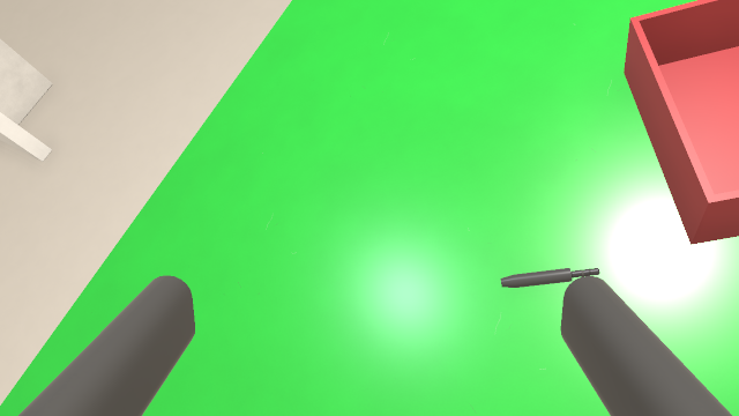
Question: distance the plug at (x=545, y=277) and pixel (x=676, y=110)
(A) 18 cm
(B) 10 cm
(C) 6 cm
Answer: B

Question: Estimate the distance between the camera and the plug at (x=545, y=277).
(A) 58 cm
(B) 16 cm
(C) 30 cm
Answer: C

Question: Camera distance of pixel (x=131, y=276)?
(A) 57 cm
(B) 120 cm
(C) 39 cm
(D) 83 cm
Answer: C

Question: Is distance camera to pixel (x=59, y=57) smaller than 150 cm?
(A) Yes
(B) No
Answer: B

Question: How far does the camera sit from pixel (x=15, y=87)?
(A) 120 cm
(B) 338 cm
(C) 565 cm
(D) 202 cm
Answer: D

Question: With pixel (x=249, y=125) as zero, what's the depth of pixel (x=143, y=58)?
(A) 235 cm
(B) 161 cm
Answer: B

